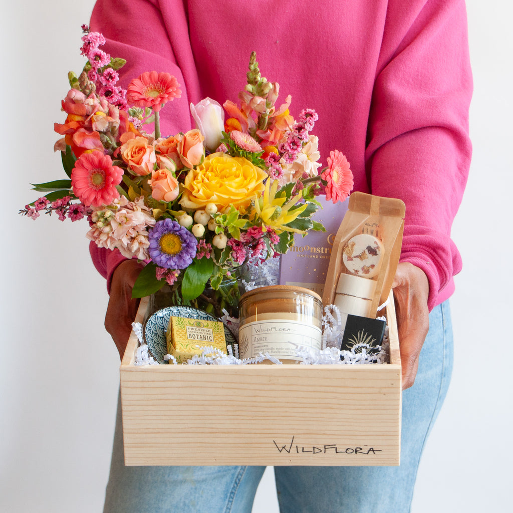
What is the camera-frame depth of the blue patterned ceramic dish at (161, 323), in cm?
145.6
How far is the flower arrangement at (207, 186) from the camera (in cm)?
138.8
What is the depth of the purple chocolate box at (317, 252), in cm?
155.0
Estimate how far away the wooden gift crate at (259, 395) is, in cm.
138.2
